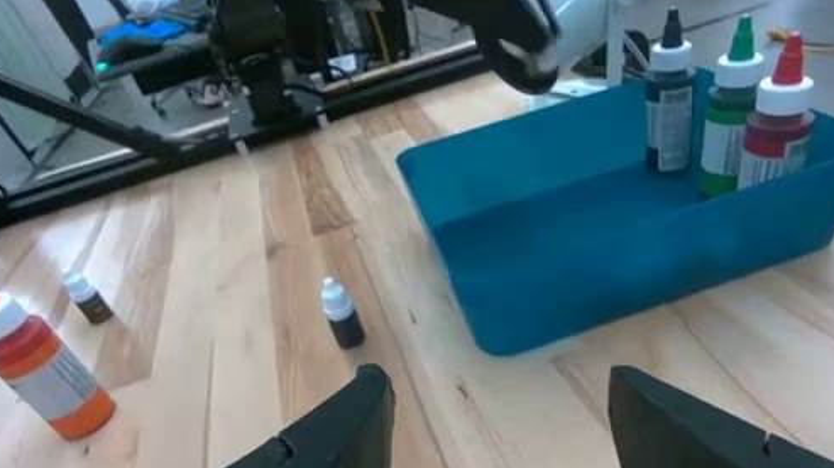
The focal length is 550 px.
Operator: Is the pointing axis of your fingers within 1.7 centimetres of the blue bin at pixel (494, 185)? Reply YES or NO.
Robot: NO
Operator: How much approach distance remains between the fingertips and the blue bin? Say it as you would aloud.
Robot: thirty-six centimetres
